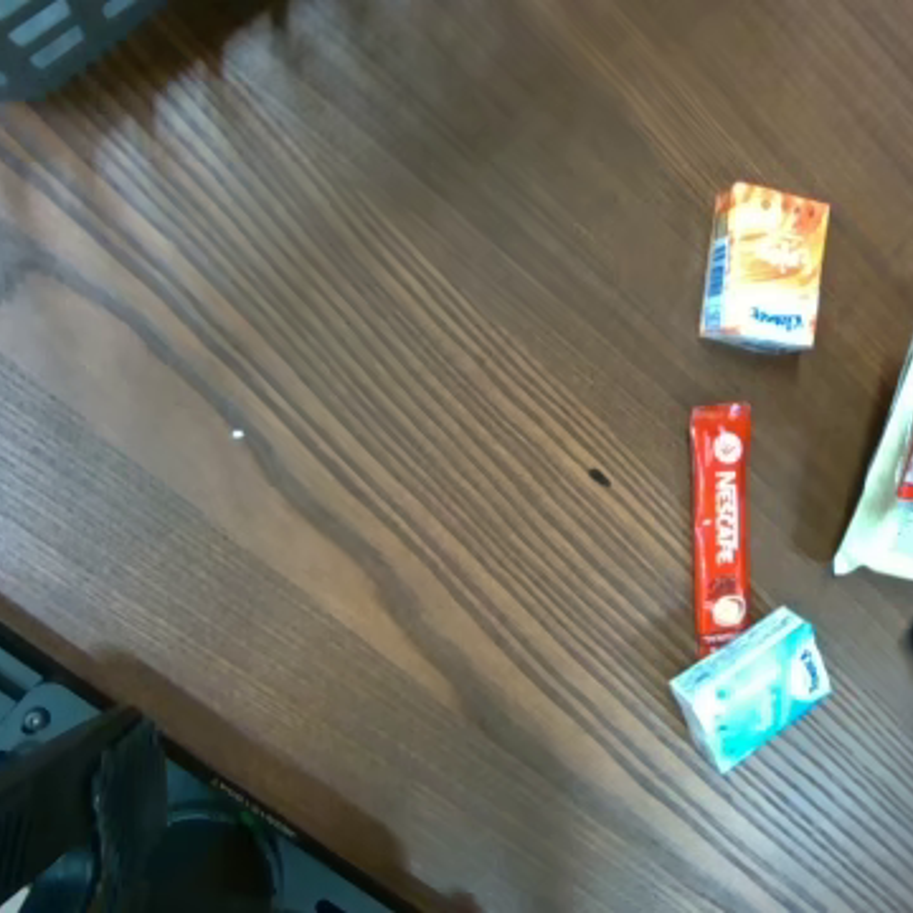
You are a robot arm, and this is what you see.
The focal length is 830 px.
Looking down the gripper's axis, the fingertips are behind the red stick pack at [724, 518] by 28.8 centimetres.
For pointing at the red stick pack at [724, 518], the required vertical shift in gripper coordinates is down.
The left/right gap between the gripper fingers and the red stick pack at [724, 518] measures 7.5 centimetres right.
